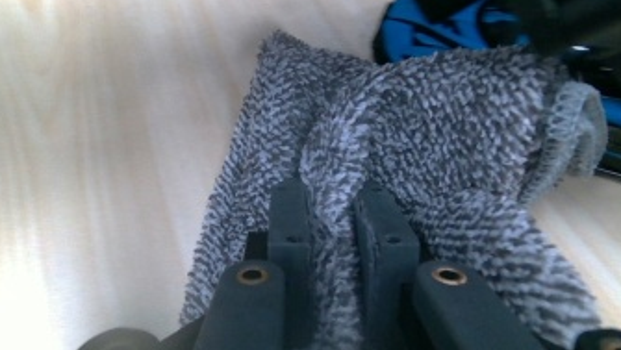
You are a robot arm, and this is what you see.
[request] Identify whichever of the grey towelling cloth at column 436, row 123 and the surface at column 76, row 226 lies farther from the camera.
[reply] The surface at column 76, row 226.
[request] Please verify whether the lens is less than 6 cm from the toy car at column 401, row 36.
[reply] No.
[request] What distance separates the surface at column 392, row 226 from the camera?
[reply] 8.0 cm.
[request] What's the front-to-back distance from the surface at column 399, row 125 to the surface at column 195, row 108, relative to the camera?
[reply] 5.6 cm.
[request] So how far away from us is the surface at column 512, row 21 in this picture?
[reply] 13.1 cm.
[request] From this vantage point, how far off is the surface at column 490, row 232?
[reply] 8.0 cm.
